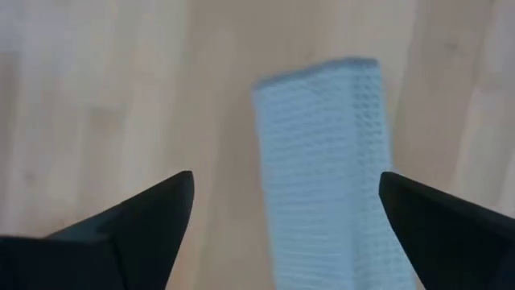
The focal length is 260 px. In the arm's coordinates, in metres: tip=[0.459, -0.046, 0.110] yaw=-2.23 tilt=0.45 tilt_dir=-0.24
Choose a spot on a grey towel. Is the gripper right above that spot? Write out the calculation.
Grey towel: pixel (330, 168)
Going straight down, the gripper lands at: (294, 176)
Offset right in the picture ≈ 0.026 m
Offset up in the picture ≈ 0.007 m
Picture right, in the arm's axes = (cos(yaw), sin(yaw)) = (cos(-2.23), sin(-2.23)) = (-0.612, -0.790)
Picture up, in the arm's axes = (-sin(yaw), cos(yaw)) = (0.790, -0.612)
Move = offset right · picture right + offset up · picture up = 0.026 · (-0.612, -0.790) + 0.007 · (0.790, -0.612) = (-0.010, -0.025) m
Goal = tip + move = (0.459, -0.046) + (-0.010, -0.025) = (0.449, -0.071) m
Length of the move = √((-0.010)² + (-0.025)²) = 0.027 m
Lined up (within 0.02 m)? 0.027 ≥ 0.02, so no
